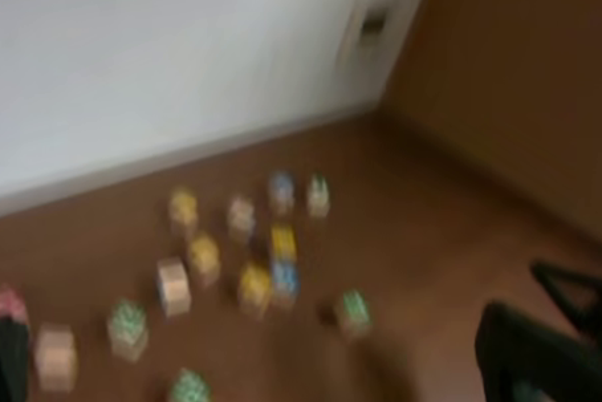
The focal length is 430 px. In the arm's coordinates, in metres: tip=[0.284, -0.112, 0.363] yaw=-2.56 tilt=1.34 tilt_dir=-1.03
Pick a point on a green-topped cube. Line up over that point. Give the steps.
Green-topped cube: at (191, 393)
Going straight down, the gripper lands: below the picture
Error right in the picture: about 0.028 m
Error up in the picture: about 0.152 m
Picture right, in the arm's axes = (cos(yaw), sin(yaw)) = (cos(-2.56), sin(-2.56)) = (-0.836, -0.549)
Picture up, in the arm's axes = (-sin(yaw), cos(yaw)) = (0.549, -0.836)
Move = error right * picture right + error up * picture up = 0.028 * (-0.836, -0.549) + 0.152 * (0.549, -0.836) = (0.060, -0.142) m
Target = tip + move = (0.284, -0.112) + (0.060, -0.142) = (0.344, -0.254) m
Distance to move = sqrt(0.060^2 + (-0.142)^2) = 0.154 m
Lined up before the move (within 0.02 m)? 0.154 >= 0.02, so no
